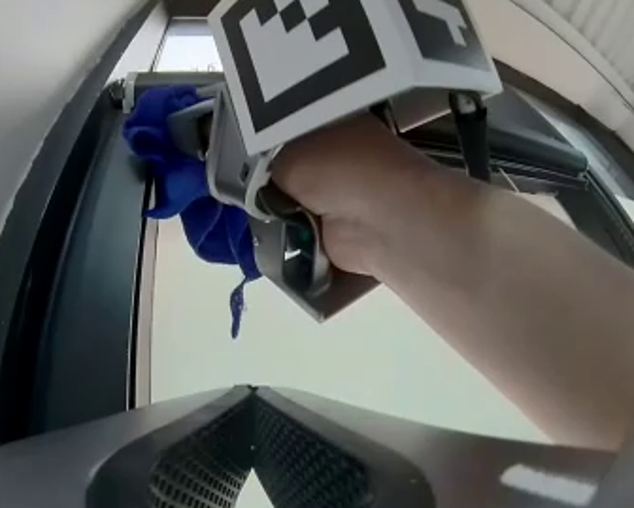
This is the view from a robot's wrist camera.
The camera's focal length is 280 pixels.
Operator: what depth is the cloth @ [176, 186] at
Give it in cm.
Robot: The depth is 17.4 centimetres.
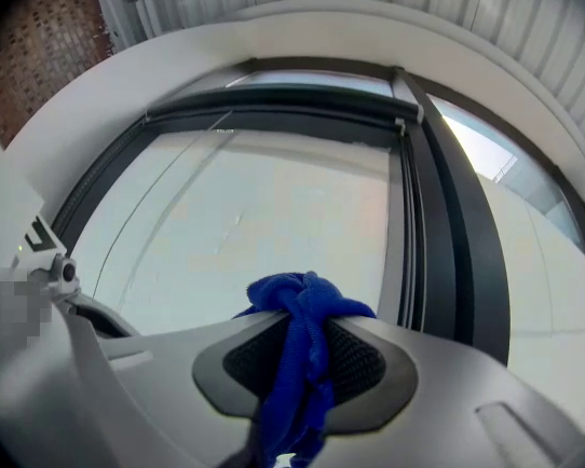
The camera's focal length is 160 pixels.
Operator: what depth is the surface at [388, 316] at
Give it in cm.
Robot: The depth is 14.9 centimetres.
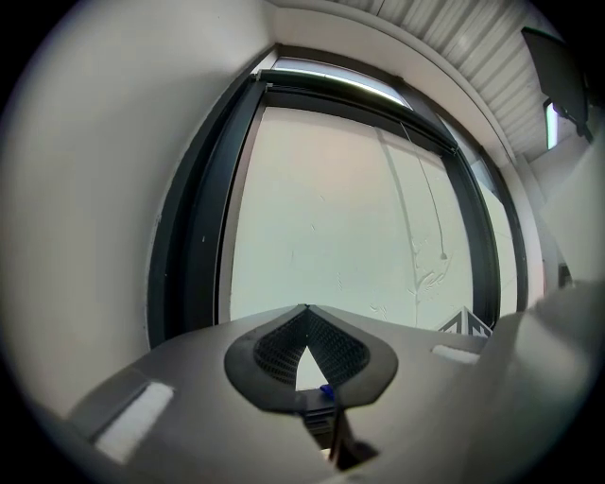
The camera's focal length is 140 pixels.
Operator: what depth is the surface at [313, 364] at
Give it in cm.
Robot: The depth is 21.3 centimetres.
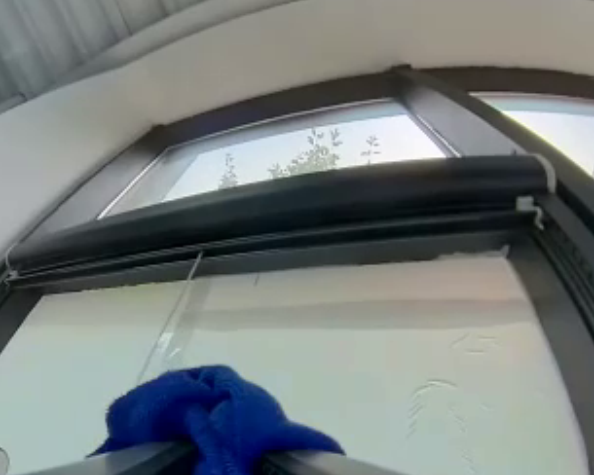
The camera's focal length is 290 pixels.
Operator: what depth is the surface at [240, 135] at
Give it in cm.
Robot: The depth is 111.7 centimetres.
